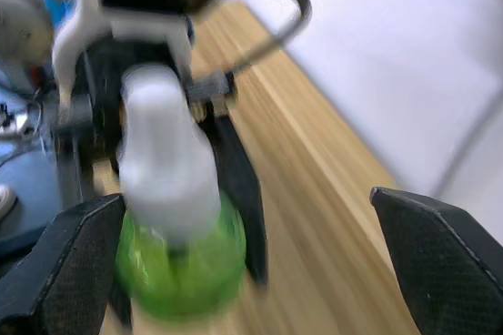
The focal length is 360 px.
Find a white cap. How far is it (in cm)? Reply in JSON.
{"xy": [169, 187], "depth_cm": 10.4}
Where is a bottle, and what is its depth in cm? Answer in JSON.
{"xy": [181, 248], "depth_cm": 11.2}
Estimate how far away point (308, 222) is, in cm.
32.2
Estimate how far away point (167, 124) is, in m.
0.099
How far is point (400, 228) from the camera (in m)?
0.090
